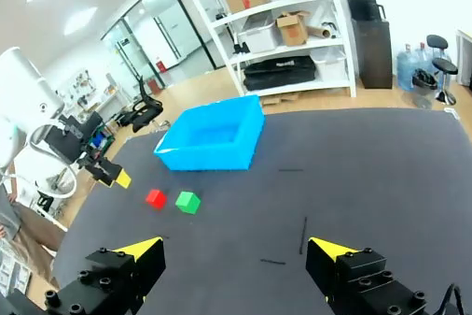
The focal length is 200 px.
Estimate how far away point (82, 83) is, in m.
3.101
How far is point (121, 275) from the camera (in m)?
0.063
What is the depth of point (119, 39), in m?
3.017
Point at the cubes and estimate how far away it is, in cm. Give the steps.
Location: (187, 201)
Endpoints: (182, 212), (194, 192)
Apparent size = √((194 - 182)² + (212 - 192)²) = 23 px
Physical size ≈ 4.4 cm
Distance = focal length · physical size / apparent size = 200 · 4.4 / 23 = 38.3 cm
